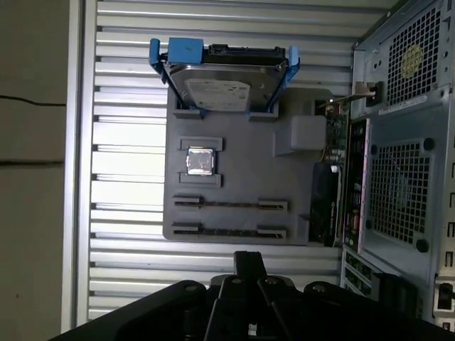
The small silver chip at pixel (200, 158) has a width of 3.5 centimeters.
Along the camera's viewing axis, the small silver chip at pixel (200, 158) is 35.6 centimeters out.
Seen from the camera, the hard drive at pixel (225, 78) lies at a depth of 24.2 centimeters.
